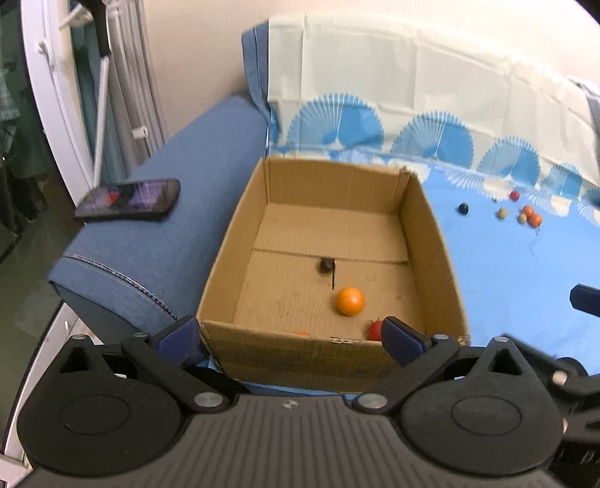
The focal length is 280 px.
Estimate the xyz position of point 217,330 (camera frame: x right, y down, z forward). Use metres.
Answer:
(-0.073, 0.075, 0.255)

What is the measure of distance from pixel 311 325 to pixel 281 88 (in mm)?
616

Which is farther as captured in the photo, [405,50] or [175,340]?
[405,50]

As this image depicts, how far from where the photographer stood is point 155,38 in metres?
0.707

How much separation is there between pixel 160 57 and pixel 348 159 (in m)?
0.801

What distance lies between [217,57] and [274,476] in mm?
1052

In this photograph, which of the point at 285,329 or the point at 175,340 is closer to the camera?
the point at 175,340

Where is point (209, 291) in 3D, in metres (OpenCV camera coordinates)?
(-0.088, 0.041, 0.285)

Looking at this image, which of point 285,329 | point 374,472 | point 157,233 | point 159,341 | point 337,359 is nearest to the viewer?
point 374,472

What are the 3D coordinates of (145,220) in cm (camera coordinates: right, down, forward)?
(-18.4, -3.9, 31.5)

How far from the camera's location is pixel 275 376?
0.310 m

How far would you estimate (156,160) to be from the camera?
43.2cm

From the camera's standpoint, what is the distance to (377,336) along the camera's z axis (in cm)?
32.7

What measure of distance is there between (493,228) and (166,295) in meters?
0.677

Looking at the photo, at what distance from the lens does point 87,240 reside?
11.06 inches

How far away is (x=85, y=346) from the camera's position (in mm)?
74

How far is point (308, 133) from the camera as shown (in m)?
0.722

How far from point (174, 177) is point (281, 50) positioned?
1.634 feet

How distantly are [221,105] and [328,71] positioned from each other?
301mm

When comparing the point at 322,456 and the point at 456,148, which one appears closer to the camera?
the point at 322,456

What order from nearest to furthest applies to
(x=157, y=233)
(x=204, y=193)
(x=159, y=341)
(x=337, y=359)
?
(x=159, y=341), (x=337, y=359), (x=157, y=233), (x=204, y=193)

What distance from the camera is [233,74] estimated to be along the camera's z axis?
2.659 feet

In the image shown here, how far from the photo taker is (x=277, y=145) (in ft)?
2.451
